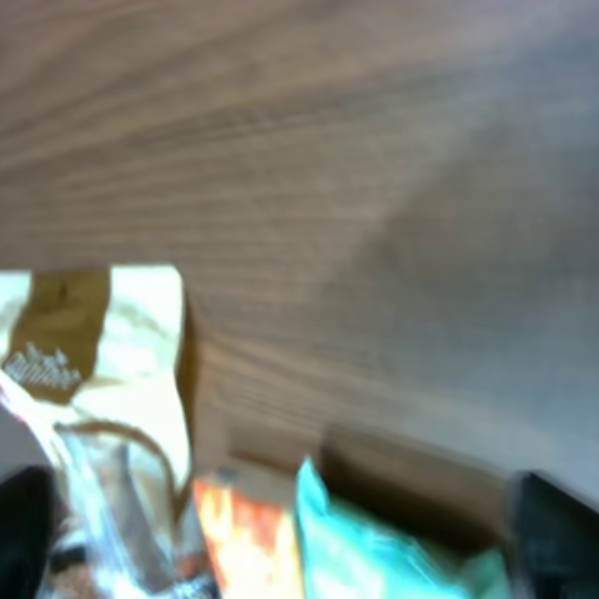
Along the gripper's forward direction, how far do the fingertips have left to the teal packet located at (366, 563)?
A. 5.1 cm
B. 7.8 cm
A.
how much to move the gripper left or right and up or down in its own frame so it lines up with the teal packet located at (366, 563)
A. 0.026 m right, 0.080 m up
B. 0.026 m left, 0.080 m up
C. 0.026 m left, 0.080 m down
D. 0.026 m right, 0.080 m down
D.
